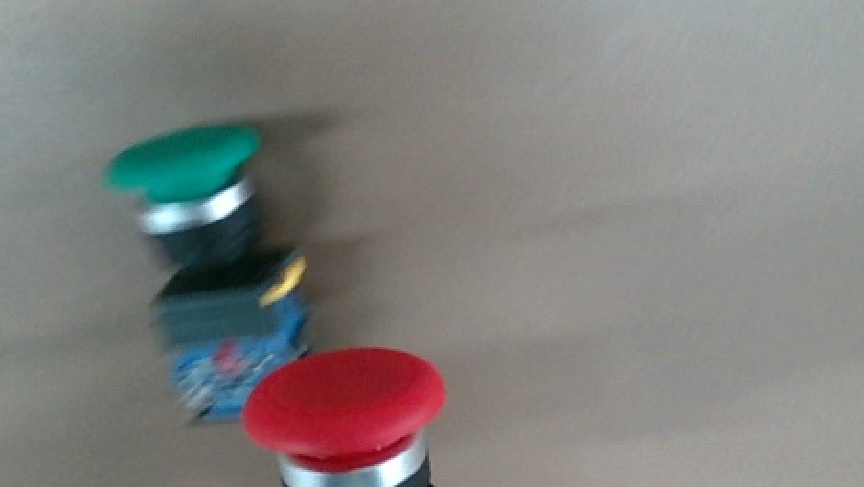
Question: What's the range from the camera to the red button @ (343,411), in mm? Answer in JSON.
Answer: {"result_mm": 133}

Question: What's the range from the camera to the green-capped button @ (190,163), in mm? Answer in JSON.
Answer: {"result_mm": 184}

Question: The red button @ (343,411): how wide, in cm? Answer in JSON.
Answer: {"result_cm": 3.7}

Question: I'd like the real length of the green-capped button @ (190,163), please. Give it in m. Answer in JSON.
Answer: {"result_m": 0.038}

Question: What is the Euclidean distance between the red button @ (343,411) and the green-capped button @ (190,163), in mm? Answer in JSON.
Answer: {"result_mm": 88}

